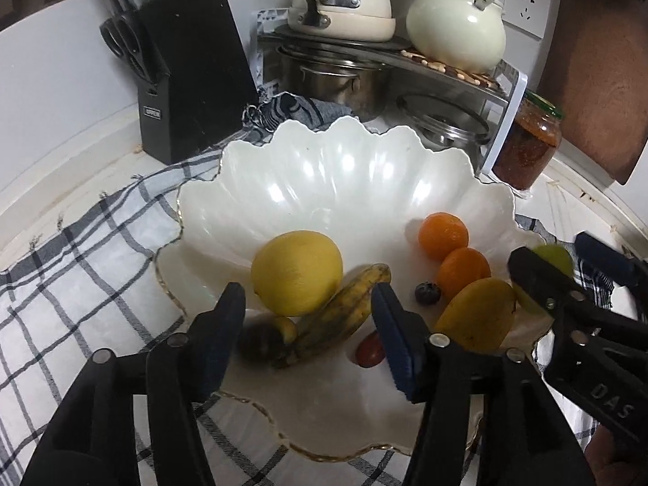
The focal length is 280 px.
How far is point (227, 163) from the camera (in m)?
0.215
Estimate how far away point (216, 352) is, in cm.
7.5
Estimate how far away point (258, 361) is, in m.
0.142
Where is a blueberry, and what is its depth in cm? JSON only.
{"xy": [428, 293], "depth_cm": 18.8}
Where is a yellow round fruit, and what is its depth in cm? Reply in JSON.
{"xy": [297, 272], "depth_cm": 15.7}
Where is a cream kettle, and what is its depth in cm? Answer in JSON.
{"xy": [453, 24], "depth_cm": 25.7}
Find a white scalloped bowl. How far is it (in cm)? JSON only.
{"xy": [364, 189], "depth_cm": 27.4}
